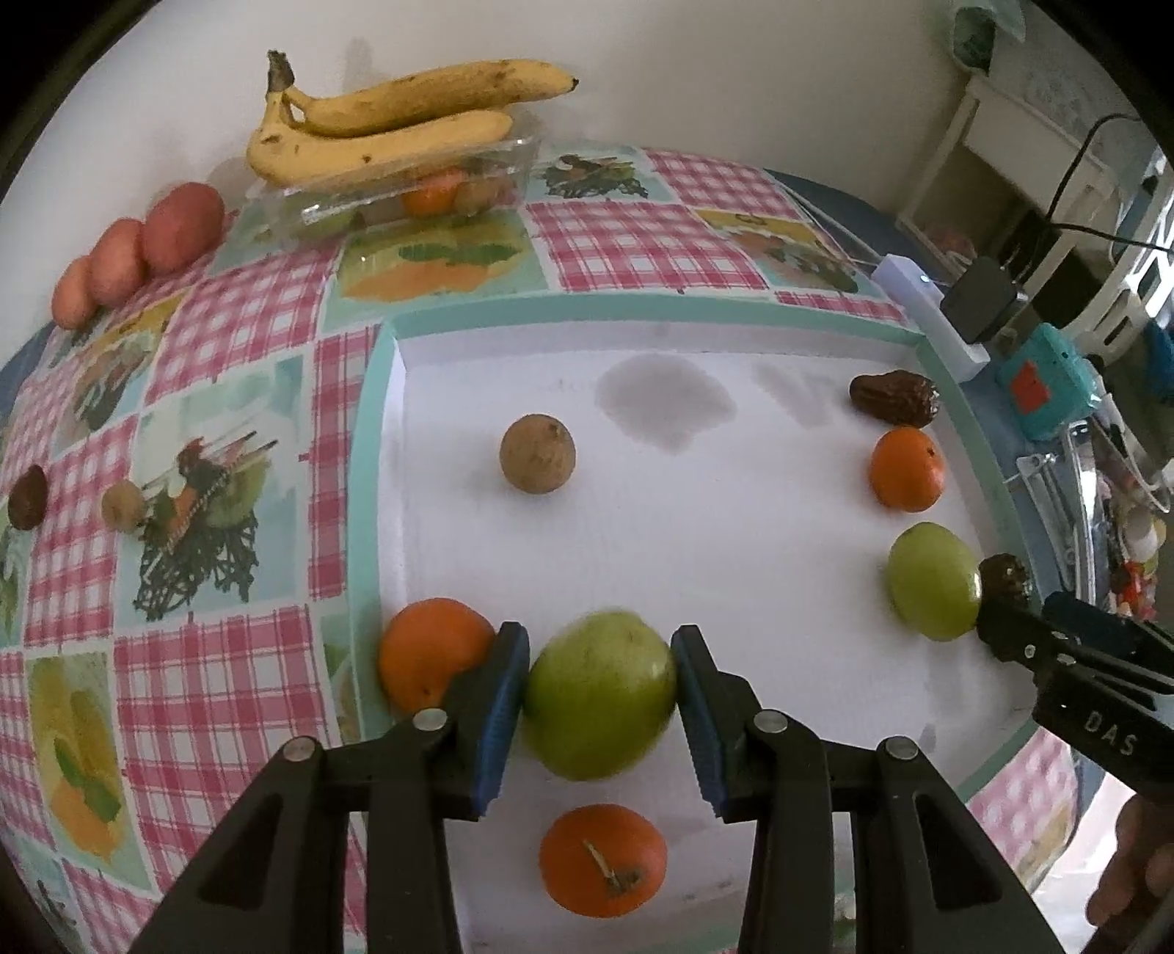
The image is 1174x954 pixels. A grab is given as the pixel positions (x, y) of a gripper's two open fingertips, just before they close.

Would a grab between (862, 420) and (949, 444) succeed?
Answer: No

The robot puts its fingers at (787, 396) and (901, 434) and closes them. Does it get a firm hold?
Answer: No

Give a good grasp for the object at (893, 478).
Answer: [[860, 426], [927, 536]]

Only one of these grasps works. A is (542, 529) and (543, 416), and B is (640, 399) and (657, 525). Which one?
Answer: A

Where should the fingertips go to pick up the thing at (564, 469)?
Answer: [[472, 467], [604, 470]]

